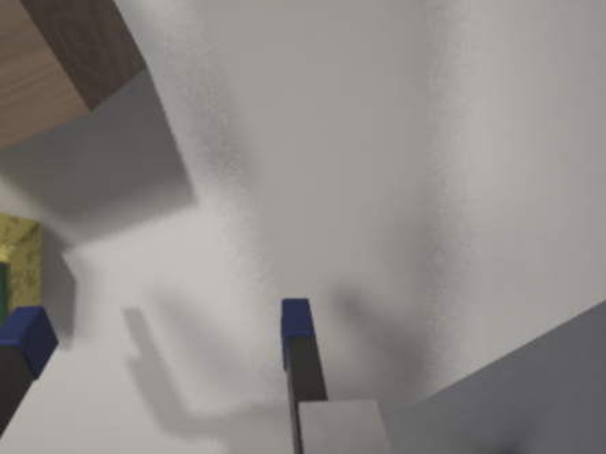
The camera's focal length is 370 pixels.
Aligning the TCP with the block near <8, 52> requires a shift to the left.
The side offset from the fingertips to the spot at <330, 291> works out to 0.07 m to the right.
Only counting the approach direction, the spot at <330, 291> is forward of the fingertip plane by 0.06 m.
